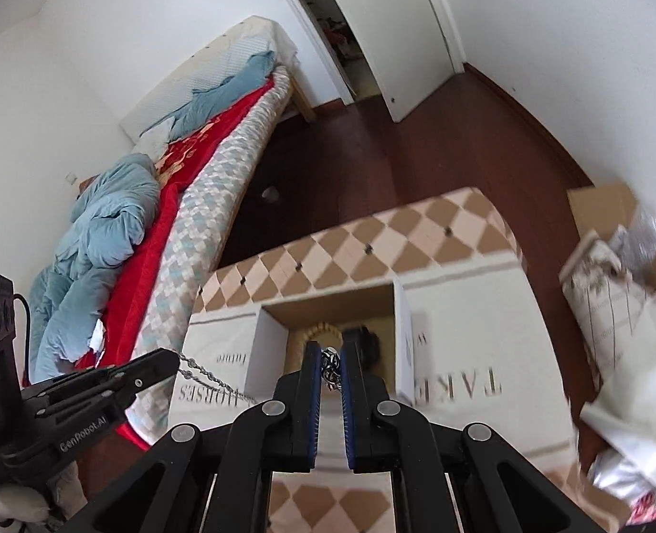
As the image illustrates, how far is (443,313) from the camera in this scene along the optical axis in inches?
12.91

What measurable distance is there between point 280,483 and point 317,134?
6.305 feet

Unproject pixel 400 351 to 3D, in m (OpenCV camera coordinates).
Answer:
(0.066, 0.077, 0.253)

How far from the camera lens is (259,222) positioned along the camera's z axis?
148.2cm

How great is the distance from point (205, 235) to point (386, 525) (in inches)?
29.20

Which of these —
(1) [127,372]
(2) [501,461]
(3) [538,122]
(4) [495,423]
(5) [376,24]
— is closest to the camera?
(2) [501,461]

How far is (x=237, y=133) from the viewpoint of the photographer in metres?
1.07

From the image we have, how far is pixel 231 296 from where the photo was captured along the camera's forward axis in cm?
51.9

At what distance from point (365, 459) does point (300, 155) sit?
6.015ft

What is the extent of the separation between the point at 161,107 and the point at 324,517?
2.57m

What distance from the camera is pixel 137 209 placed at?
72.5 cm

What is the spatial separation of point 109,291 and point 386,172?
1.19 m

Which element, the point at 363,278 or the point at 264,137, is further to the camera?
the point at 264,137

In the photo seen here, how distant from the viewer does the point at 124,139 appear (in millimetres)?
2005

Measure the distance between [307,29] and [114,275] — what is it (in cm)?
182.0

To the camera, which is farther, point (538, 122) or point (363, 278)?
point (538, 122)

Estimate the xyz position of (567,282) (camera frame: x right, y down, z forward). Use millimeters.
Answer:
(544, 31, 504)

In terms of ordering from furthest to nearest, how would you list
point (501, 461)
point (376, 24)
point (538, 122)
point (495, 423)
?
point (376, 24) → point (538, 122) → point (495, 423) → point (501, 461)

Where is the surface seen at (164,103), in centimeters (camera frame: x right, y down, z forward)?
(-127.7, -128.6, 178.8)

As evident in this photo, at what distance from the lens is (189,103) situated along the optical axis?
5.702 ft

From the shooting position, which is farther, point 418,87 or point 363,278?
point 418,87

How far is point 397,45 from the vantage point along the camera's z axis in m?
1.25

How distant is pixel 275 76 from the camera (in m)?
1.45
